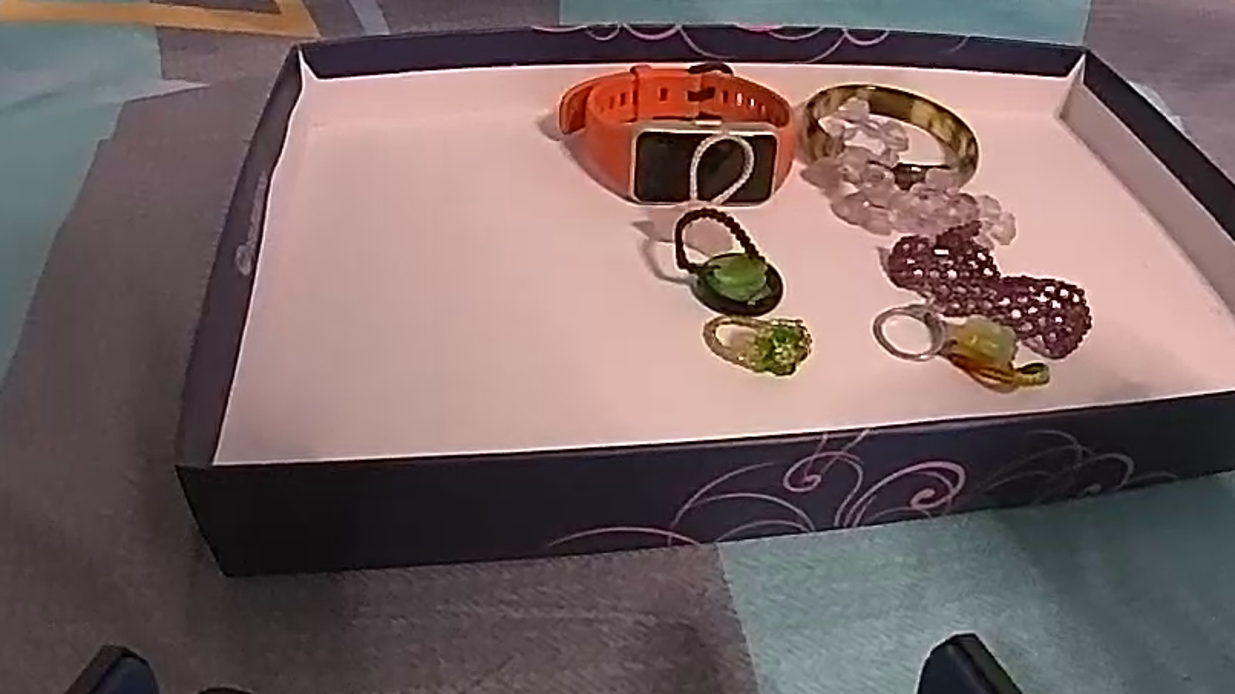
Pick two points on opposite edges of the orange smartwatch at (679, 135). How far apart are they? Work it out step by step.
Physical span ≈ 6.6 cm
Edge pixels: (569, 142), (792, 129)
Span in pixels = √((792 − 569)² + (142 − 129)²) = 223 px
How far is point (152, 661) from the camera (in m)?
0.162
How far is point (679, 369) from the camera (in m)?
0.218
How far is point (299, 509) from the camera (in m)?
0.164
